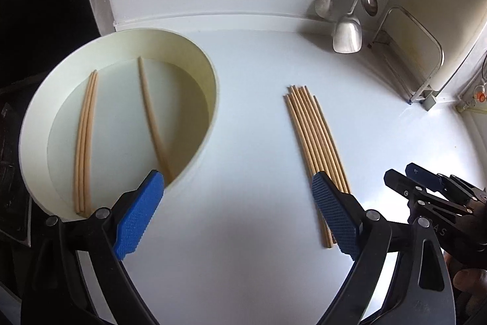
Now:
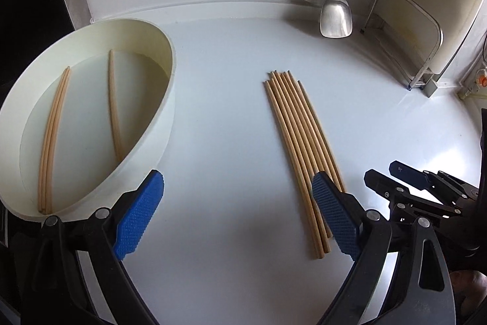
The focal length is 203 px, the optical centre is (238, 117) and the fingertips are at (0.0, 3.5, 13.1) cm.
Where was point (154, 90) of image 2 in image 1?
[191, 101]
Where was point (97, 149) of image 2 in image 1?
[137, 155]
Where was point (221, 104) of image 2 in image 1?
[247, 115]
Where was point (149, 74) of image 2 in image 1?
[182, 84]
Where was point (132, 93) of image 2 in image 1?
[167, 101]
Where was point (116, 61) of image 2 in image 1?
[147, 69]
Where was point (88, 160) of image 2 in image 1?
[129, 166]
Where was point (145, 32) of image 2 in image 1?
[176, 43]
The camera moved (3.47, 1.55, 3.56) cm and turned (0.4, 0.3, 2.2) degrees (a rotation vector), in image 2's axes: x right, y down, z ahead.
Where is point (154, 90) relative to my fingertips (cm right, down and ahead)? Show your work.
Same point in image 1: (191, 101)
Lens distortion: too large to triangulate
Estimated depth ≈ 23.7 cm
Right of the camera ≈ -10.5 cm
Down from the camera ≈ -3.3 cm
Offset = (right, down, depth) − fingertips = (-10.5, -3.3, 23.7) − (0.0, 3.5, 13.1) = (-10.5, -6.8, 10.6) cm
Would the fingertips close on that exact spot? no
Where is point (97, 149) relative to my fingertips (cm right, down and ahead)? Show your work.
Same point in image 1: (137, 155)
Lens distortion: too large to triangulate
Estimated depth ≈ 18.2 cm
Right of the camera ≈ -15.5 cm
Down from the camera ≈ 3.5 cm
Offset = (right, down, depth) − fingertips = (-15.5, 3.5, 18.2) − (0.0, 3.5, 13.1) = (-15.5, 0.0, 5.1) cm
Would the fingertips close on that exact spot? no
